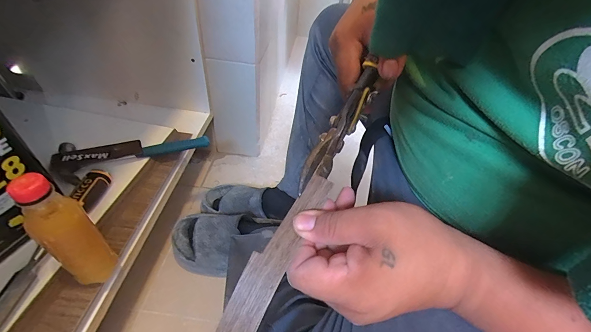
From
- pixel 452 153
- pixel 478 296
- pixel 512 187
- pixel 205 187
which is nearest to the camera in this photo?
pixel 478 296

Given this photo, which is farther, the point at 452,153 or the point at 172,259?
the point at 172,259

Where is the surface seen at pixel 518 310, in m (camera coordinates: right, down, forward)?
(0.128, 0.083, 0.166)

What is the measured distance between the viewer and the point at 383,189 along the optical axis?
310 millimetres

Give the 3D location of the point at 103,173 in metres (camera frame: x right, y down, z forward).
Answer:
(-0.311, 0.012, 0.476)

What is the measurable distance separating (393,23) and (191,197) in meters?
0.64

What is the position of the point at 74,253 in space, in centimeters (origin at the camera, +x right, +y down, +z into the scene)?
(-25.8, 10.3, 34.5)

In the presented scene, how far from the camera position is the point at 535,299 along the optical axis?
164 mm

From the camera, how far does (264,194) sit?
61.2 cm

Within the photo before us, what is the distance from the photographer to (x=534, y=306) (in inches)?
6.43

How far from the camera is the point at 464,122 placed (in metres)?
0.22

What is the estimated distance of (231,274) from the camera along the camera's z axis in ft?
1.41

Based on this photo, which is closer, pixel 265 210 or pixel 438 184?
pixel 438 184

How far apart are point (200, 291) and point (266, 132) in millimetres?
503

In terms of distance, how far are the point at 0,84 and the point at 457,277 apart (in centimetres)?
100.2

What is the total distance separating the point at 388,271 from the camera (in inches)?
6.63

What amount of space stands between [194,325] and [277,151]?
0.49 m

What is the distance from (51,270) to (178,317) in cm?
22.2

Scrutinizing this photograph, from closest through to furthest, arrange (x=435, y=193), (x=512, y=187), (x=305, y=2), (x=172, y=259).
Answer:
(x=512, y=187) < (x=435, y=193) < (x=172, y=259) < (x=305, y=2)

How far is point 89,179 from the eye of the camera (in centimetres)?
46.5

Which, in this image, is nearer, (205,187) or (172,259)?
(172,259)

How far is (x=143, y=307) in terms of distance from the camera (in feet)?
1.74

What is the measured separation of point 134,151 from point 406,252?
51.2cm
